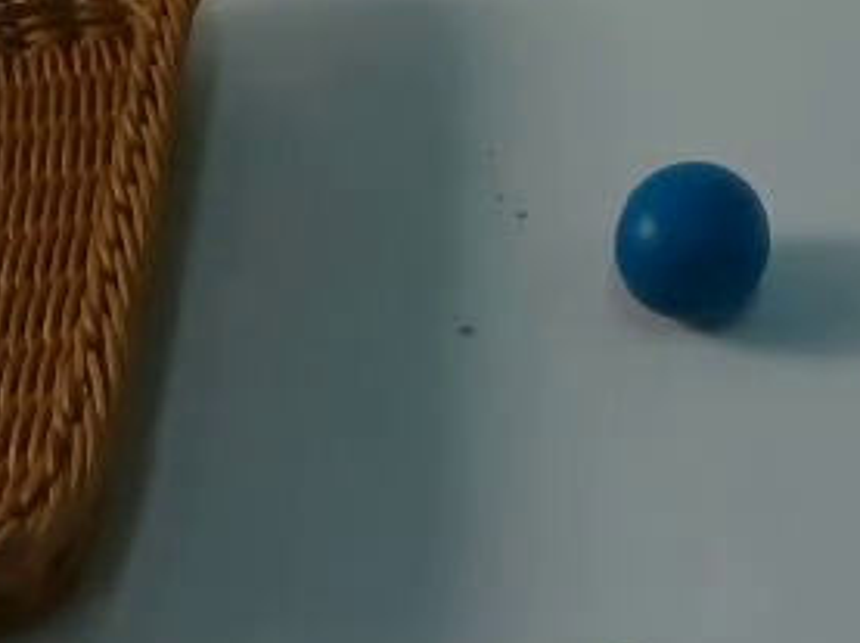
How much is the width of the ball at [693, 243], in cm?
approximately 4.2 cm
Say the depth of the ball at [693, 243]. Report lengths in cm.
approximately 51.0 cm
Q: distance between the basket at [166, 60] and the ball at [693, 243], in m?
approximately 0.174 m
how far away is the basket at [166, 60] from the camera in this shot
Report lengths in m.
approximately 0.572 m
